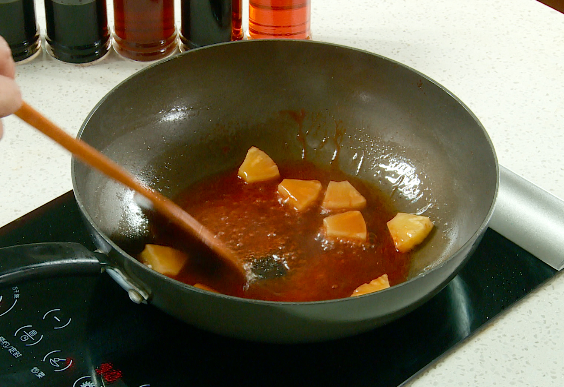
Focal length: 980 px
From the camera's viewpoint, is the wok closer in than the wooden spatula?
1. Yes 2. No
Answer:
2
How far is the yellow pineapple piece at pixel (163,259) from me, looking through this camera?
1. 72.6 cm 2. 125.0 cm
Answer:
1
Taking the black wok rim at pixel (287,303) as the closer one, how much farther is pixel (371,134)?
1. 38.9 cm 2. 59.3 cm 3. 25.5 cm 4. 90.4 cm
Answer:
3
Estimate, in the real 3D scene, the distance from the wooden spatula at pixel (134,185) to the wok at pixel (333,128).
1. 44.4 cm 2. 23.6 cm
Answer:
2
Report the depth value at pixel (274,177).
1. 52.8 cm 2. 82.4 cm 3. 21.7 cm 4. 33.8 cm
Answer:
2
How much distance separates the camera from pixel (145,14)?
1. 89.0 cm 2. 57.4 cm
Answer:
1
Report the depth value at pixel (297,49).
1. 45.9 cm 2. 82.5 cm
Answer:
2
